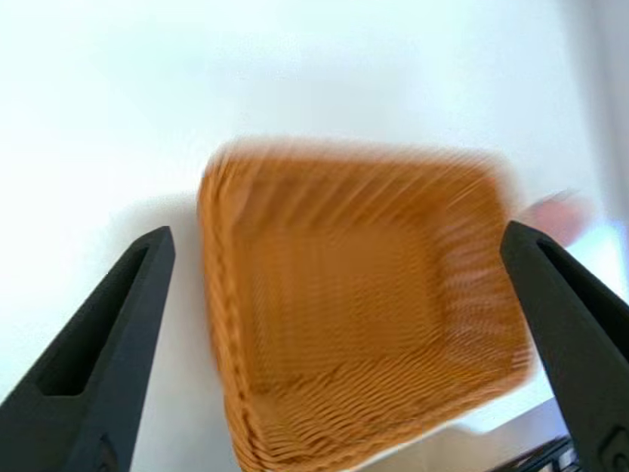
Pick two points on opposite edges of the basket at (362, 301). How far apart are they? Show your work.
Physical size ≈ 20.0 cm
Edge pixels: (338, 148), (388, 451)
Size in the image = sqrt((388 - 338)^2 + (451 - 148)^2) = 307 px
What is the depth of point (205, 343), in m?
0.35
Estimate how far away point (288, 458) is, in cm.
27.7
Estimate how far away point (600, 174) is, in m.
0.71
